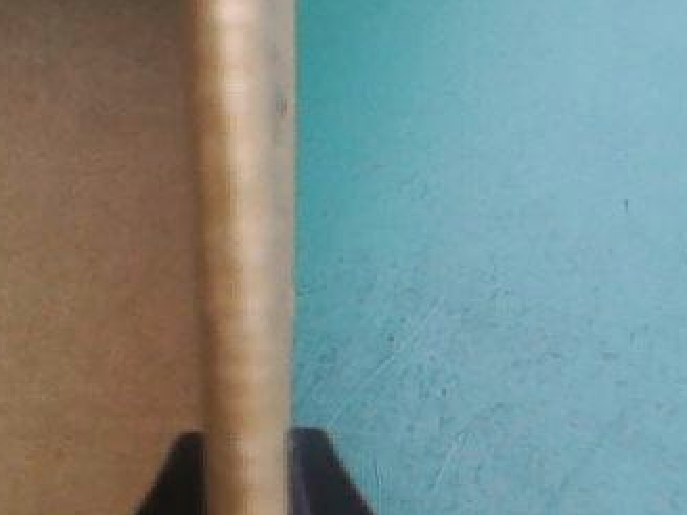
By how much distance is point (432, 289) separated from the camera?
45.1cm

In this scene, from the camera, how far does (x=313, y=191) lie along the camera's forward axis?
1.554 feet

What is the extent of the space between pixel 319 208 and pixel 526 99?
109 mm

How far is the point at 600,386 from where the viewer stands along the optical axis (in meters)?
0.430

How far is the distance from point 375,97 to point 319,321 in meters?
0.116

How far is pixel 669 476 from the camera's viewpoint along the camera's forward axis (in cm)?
41.4

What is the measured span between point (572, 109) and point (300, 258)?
14.2 centimetres

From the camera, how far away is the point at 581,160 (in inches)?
18.59

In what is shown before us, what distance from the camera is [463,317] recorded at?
44.5 centimetres

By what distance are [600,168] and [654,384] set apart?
99mm

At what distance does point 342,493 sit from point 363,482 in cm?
32.3

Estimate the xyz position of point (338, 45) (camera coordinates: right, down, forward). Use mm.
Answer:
(-3, -104, 507)

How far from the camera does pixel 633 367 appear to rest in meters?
0.432

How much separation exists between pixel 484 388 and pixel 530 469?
0.120ft

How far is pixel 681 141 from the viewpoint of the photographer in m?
0.473

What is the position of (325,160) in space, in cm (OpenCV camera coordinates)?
(-0.8, -4.5, 48.1)

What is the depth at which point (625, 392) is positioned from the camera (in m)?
0.428

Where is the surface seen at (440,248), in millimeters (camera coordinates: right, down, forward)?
(42, -4, 459)
